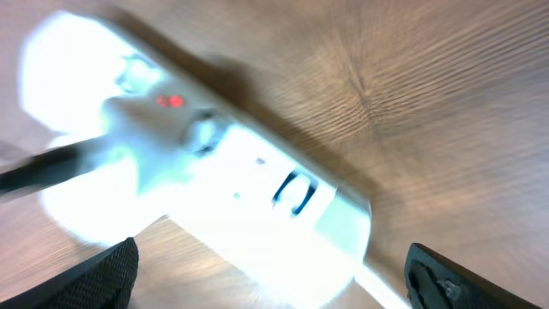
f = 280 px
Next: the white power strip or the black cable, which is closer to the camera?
black cable

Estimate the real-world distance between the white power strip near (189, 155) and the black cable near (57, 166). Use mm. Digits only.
54

